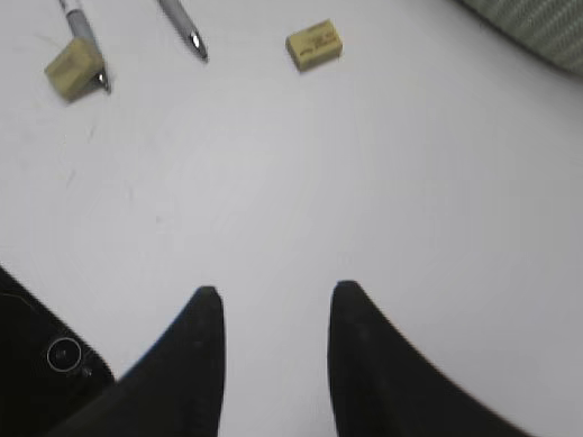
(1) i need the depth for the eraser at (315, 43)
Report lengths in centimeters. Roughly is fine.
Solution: 35 centimeters.
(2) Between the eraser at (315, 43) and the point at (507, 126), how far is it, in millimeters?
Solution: 135 millimeters.
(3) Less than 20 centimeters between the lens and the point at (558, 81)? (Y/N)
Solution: N.
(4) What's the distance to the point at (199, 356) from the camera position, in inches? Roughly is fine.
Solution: 3 inches.
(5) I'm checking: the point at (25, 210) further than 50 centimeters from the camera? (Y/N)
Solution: N.
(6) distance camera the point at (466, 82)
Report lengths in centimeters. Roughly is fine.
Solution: 37 centimeters.
